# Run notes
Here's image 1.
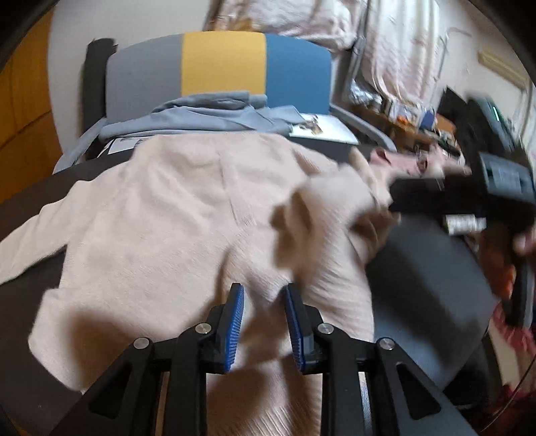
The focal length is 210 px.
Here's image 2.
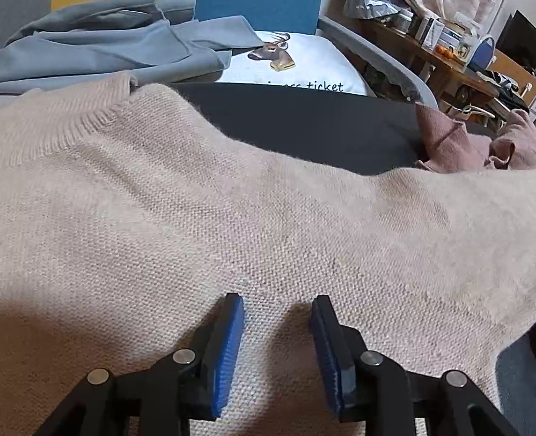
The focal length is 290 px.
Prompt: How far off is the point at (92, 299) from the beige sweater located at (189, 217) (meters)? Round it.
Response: Roughly 0.06 metres

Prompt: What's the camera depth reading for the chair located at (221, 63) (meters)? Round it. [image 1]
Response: Roughly 0.66 metres

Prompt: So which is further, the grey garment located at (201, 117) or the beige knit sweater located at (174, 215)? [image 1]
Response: The grey garment

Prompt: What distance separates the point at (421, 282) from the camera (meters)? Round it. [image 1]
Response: Roughly 0.20 metres

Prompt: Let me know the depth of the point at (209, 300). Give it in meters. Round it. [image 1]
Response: Roughly 0.16 metres

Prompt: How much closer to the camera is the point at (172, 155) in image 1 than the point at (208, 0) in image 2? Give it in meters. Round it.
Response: 0.27 metres

